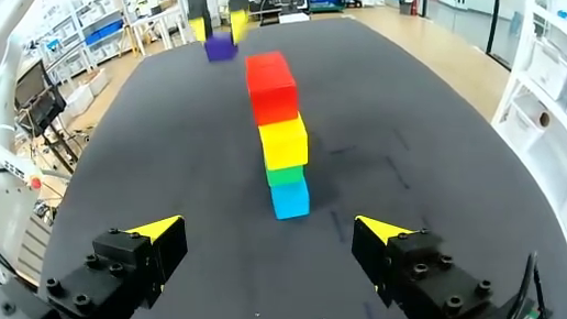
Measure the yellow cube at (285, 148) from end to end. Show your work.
Actual size ≈ 3.2 cm
Edge pixels: (280, 122), (289, 166)
Apparent size = √((289 - 280)² + (166 - 122)²) = 45 px
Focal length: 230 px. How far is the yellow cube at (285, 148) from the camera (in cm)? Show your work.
Distance = focal length · actual size / apparent size = 230 · 3.2 / 45 = 16.4 cm
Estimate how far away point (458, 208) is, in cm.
17.6
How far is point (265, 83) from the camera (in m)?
0.150
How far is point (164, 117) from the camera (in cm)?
35.3
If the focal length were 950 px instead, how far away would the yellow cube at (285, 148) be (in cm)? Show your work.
Distance = focal length · actual size / apparent size = 950 · 3.2 / 45 = 67.6 cm
